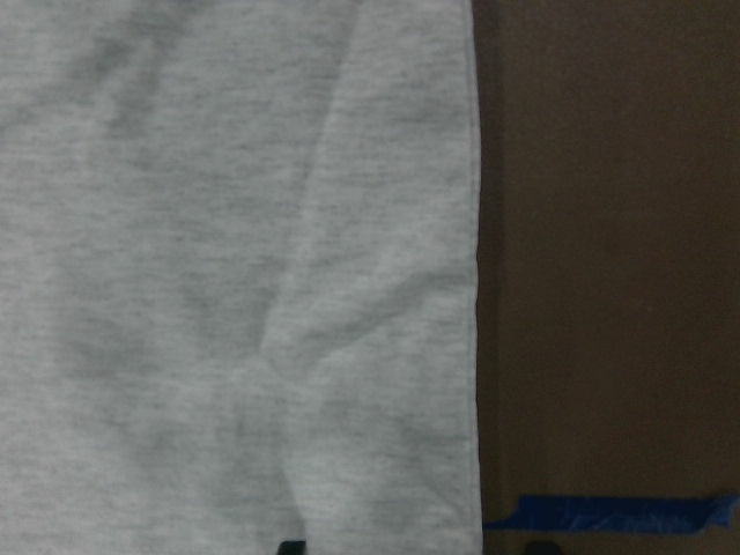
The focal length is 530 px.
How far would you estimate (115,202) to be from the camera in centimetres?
14.2

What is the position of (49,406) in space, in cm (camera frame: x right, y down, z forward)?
(-9.0, 3.6, 14.8)

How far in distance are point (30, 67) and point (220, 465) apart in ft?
0.39

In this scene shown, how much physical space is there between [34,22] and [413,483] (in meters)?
0.16

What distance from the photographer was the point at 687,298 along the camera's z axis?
13.7 cm

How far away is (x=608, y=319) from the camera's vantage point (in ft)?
0.46

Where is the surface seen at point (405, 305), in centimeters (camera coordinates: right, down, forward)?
(0.9, 0.8, 13.9)

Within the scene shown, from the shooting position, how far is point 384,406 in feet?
0.46

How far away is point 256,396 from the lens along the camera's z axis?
0.14 meters

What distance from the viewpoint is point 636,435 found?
0.14m

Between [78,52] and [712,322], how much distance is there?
0.587 ft

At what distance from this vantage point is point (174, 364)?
14.5 centimetres

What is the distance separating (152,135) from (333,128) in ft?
0.16

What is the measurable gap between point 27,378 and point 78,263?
0.04 metres

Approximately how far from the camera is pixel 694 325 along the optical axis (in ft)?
0.45

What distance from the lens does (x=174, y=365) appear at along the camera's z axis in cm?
14.5

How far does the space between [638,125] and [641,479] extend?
0.09 meters

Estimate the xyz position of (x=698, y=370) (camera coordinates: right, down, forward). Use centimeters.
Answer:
(8.5, 2.5, 13.9)
